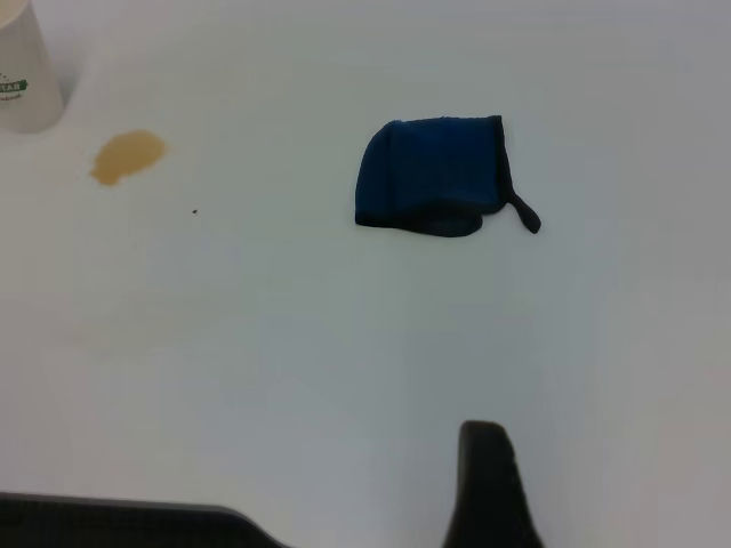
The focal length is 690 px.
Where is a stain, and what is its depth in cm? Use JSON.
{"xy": [128, 154], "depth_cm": 63.6}
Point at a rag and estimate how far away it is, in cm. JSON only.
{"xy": [434, 178], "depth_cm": 60.4}
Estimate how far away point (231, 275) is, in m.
0.567
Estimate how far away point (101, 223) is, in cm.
59.5
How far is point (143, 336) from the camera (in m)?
0.538
